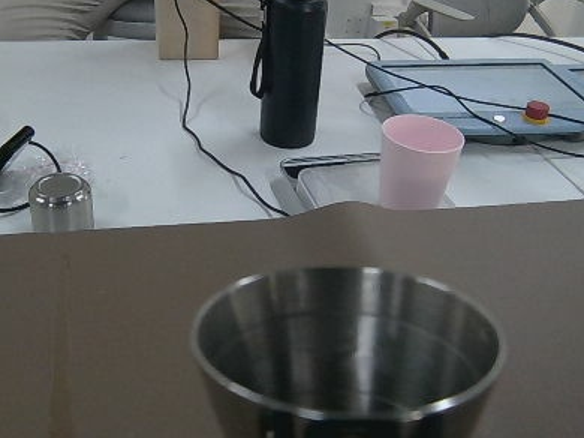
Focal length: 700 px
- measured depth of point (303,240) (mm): 514
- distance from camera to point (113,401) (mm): 380
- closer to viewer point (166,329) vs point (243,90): point (166,329)
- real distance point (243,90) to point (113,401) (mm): 672
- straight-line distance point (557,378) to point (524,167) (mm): 487
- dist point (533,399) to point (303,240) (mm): 189
